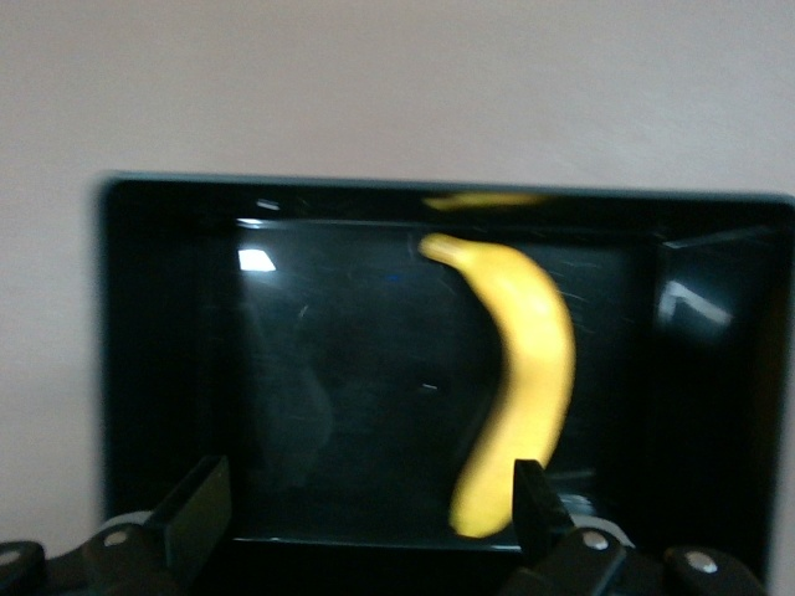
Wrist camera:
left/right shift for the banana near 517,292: 76 mm right
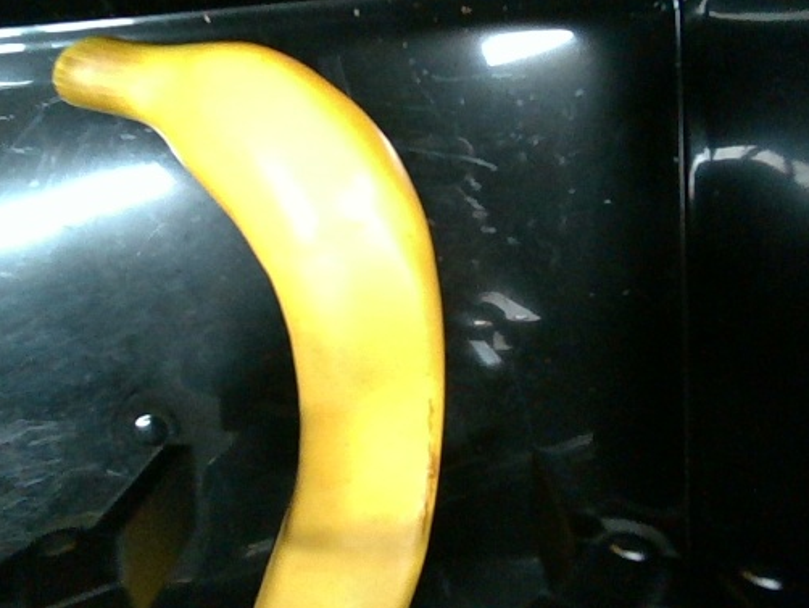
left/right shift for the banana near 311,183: 7 mm left
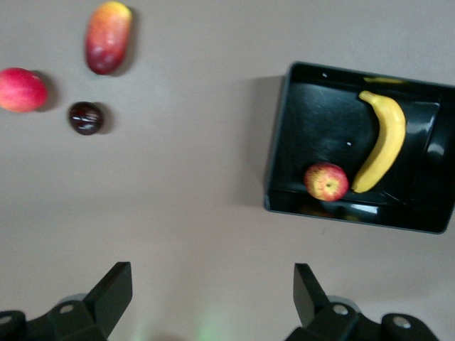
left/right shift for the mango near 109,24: 183 mm left
